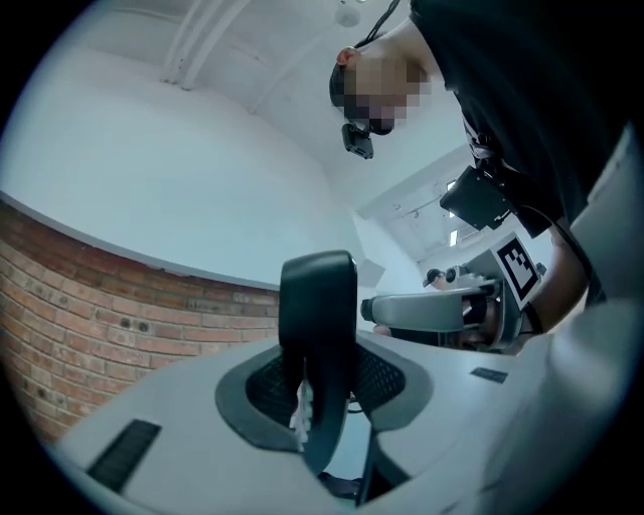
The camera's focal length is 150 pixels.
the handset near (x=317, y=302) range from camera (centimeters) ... 7.9
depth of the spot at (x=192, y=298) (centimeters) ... 50.4
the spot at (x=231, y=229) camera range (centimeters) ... 62.3
